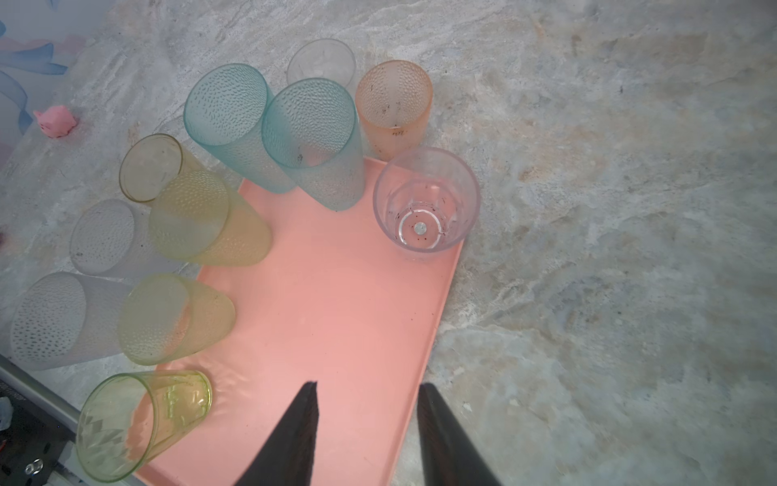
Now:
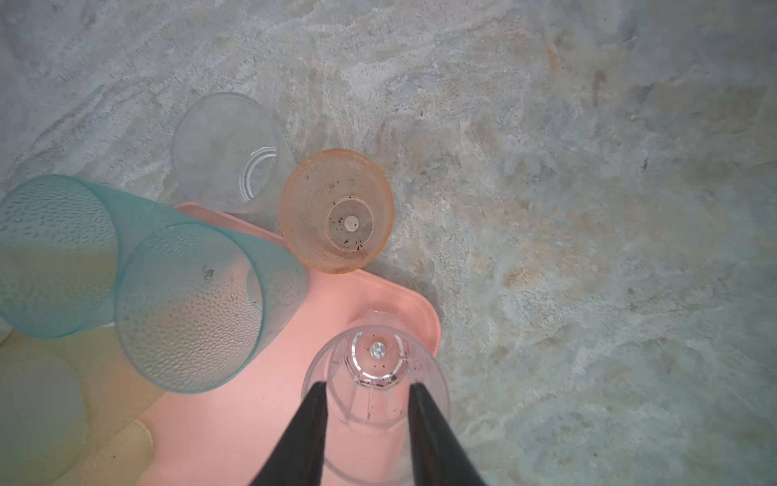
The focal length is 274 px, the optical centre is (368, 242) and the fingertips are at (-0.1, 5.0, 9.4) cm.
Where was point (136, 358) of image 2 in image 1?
[274, 153]
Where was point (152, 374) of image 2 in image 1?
[283, 162]
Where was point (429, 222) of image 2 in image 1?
[456, 140]
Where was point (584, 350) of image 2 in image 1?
[595, 225]
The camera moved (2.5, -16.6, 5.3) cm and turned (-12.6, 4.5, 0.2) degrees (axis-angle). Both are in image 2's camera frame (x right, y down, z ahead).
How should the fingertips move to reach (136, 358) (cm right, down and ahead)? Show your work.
In image 1: (274, 153)
Lens distortion: small
With the camera's turn undone = (274, 153) rotated by (12.6, -4.5, -0.2) degrees = (237, 76)
Parallax in y = 76 - 358 = -282 px
Pixels from centre = 76 - 242 = -166 px
Depth = (focal length * move down - pixels from centre * move ahead) / parallax = (274 * (-16.6) - (-166) * 5.3) / (-282) = (-4548.4 - (-879.8)) / (-282) = -3668.6 / (-282) = 13.0 cm
Right of the camera: about -11.0 cm
Down from the camera: about 5.2 cm
Offset = (right, down, depth) - fingertips = (-11.0, 5.2, 13.0) - (-0.1, 5.0, 9.4) = (-10.9, 0.2, 3.6) cm
If I closed now, would that point be between the fingertips? no
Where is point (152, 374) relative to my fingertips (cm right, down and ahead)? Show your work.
In image 1: (283, 162)
Lens distortion: small
With the camera's turn undone = (283, 162) rotated by (12.6, -4.5, -0.2) degrees = (249, 88)
Parallax in y = 88 - 374 = -286 px
Pixels from centre = 88 - 242 = -154 px
Depth = (focal length * move down - pixels from centre * move ahead) / parallax = (274 * (-16.6) - (-154) * 5.3) / (-286) = (-4548.4 - (-816.2)) / (-286) = -3732.2 / (-286) = 13.0 cm
Right of the camera: about -10.2 cm
Down from the camera: about 5.9 cm
Offset = (right, down, depth) - fingertips = (-10.2, 5.9, 13.0) - (-0.1, 5.0, 9.4) = (-10.1, 0.9, 3.6) cm
If I closed now, would that point be between the fingertips? no
